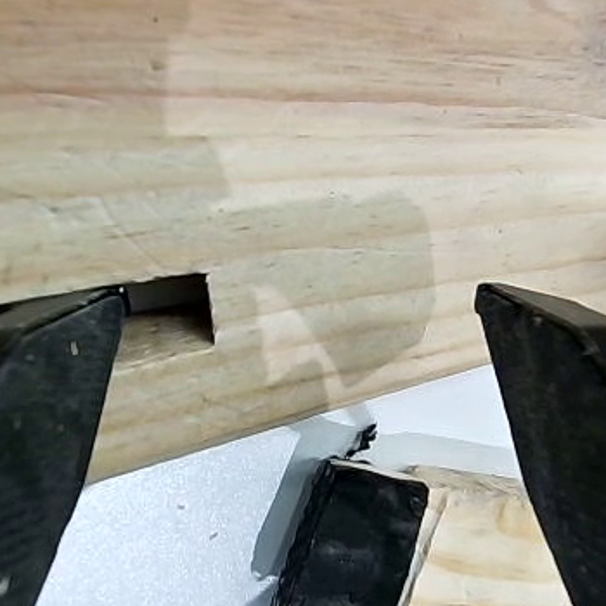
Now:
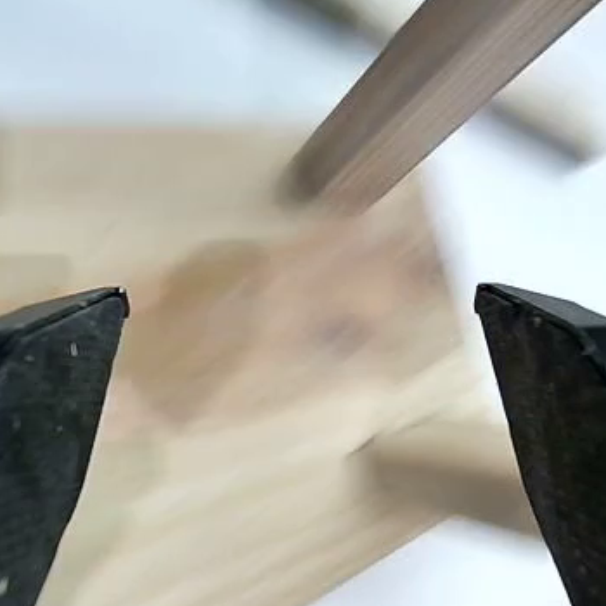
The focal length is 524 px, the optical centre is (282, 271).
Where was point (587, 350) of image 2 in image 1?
on the gripper
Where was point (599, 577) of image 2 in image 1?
on the gripper
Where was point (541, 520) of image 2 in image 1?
on the gripper
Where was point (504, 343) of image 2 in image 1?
on the gripper
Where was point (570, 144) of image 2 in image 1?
out of view
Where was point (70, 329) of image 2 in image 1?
on the gripper
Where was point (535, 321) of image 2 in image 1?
on the gripper
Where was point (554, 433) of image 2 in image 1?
on the gripper
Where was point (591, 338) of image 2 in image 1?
on the gripper
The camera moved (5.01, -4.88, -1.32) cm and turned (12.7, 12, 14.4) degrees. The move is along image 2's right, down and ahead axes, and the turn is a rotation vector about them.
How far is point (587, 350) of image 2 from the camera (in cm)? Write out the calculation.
In image 1: it moves with the camera, so can't triangulate
Depth: about 6.7 cm
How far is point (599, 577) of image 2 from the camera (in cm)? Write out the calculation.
In image 1: it moves with the camera, so can't triangulate
Depth: about 6.4 cm
